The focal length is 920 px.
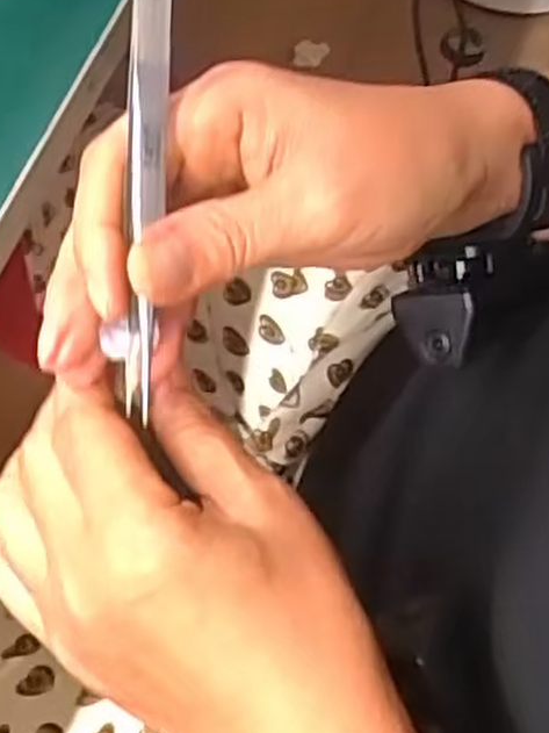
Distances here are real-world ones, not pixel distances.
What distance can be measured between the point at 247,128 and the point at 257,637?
0.134 metres

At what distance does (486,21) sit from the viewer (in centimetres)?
113.1

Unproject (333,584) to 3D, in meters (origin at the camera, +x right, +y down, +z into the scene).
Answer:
(0.016, 0.058, 0.256)

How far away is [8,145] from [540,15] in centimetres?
102.7

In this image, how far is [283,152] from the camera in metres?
0.252

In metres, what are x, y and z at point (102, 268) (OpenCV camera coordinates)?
(-0.045, -0.026, 0.241)

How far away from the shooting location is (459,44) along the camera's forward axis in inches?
25.13

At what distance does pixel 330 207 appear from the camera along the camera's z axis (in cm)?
24.5

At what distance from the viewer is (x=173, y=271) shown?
23.3 cm

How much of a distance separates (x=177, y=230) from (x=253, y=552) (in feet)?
0.283

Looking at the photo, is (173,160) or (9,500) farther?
(9,500)

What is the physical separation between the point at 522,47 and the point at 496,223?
964 mm

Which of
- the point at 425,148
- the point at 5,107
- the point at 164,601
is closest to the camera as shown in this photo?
the point at 164,601

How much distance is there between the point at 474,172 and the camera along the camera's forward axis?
27.2cm

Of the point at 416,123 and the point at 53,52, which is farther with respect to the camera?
the point at 53,52

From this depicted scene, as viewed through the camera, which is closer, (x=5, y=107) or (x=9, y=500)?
(x=9, y=500)

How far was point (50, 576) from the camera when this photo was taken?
26.1cm

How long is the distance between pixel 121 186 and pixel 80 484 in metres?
0.081

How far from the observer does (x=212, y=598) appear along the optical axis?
23.7 centimetres

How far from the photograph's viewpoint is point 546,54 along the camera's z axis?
1193 mm

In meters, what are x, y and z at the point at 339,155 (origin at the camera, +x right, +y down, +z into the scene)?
(0.018, -0.058, 0.247)

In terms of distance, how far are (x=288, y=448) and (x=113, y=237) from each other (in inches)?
10.17

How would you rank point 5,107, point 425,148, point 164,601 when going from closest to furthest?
point 164,601
point 425,148
point 5,107
